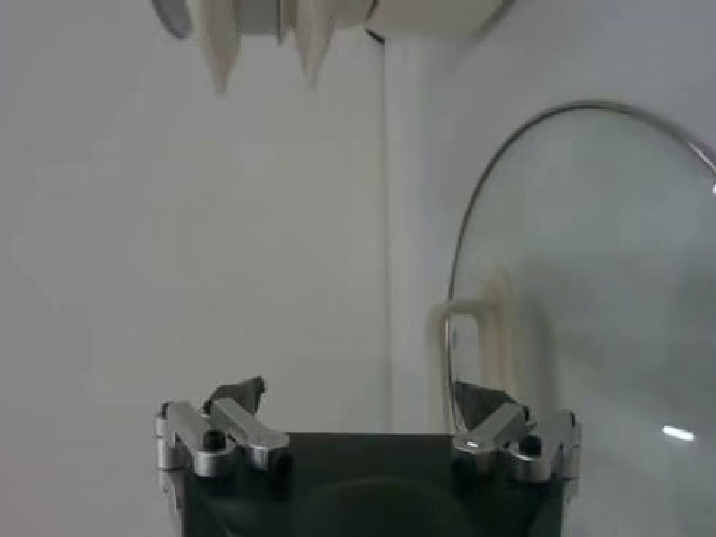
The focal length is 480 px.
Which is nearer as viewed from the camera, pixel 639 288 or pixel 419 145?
pixel 639 288

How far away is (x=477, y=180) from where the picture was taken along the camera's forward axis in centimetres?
36.6

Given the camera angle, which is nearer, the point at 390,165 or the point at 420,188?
the point at 420,188

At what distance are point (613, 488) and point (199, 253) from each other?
20.20 inches

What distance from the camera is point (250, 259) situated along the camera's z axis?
61.7 centimetres

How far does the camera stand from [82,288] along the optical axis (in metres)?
0.589

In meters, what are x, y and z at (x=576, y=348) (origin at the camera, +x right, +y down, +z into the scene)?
(0.117, 0.043, 0.260)

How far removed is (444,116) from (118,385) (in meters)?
0.500

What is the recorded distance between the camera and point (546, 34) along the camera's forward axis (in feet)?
0.893

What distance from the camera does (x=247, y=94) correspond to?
0.623 meters

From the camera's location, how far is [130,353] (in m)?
0.595

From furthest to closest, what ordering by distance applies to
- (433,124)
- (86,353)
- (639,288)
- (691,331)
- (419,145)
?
(86,353)
(419,145)
(433,124)
(639,288)
(691,331)

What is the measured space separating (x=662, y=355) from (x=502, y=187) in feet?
0.512

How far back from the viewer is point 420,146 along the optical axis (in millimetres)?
488

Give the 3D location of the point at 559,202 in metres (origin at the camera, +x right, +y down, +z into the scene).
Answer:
(0.111, -0.037, 0.269)

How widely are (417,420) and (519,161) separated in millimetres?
323

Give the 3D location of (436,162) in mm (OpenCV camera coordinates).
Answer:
(72, -97, 445)

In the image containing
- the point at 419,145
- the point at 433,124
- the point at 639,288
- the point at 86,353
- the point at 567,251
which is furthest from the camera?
the point at 86,353

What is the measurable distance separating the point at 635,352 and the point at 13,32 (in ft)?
2.468

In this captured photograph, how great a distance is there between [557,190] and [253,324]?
1.444ft

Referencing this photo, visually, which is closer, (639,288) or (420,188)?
(639,288)

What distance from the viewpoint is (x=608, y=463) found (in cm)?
23.9

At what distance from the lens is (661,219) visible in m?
0.203
